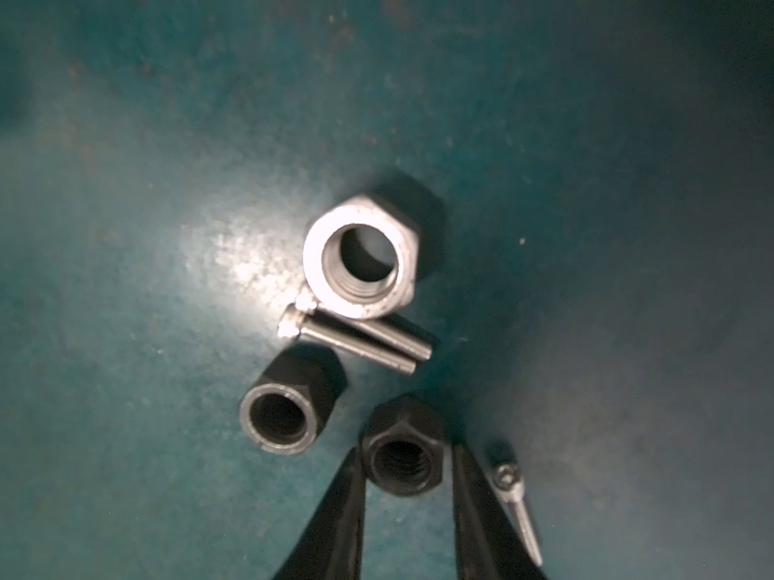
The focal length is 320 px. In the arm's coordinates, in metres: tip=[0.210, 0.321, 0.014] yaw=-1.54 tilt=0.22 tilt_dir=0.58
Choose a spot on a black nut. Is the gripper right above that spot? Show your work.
Black nut: at (402, 460)
Spot straight below the gripper: (402, 465)
Error right in the image ≈ 0.000 m
Error up in the image ≈ 0.005 m
Image right, in the arm's axes = (cos(yaw), sin(yaw)) = (cos(-1.54), sin(-1.54)) = (0.031, -1.000)
Image up, in the arm's axes = (-sin(yaw), cos(yaw)) = (1.000, 0.031)
Move = error right × image right + error up × image up = 0.000 × (0.031, -1.000) + 0.005 × (1.000, 0.031) = (0.005, 0.000) m
Goal = tip + move = (0.210, 0.321) + (0.005, 0.000) = (0.215, 0.321) m
Distance to move = √(0.005² + 0.000²) = 0.005 m
Lined up (within 0.02 m)? 0.005 < 0.02, so yes
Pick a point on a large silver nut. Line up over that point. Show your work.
Large silver nut: at (361, 256)
Spot straight below the gripper: (402, 465)
Error right in the image ≈ -0.010 m
Error up in the image ≈ 0.058 m
Image right, in the arm's axes = (cos(yaw), sin(yaw)) = (cos(-1.54), sin(-1.54)) = (0.031, -1.000)
Image up, in the arm's axes = (-sin(yaw), cos(yaw)) = (1.000, 0.031)
Move = error right × image right + error up × image up = -0.010 × (0.031, -1.000) + 0.058 × (1.000, 0.031) = (0.058, 0.012) m
Goal = tip + move = (0.210, 0.321) + (0.058, 0.012) = (0.268, 0.333) m
Distance to move = √(0.058² + 0.012²) = 0.059 m
Already lined up (within 0.02 m)? 0.059 ≥ 0.02, so no
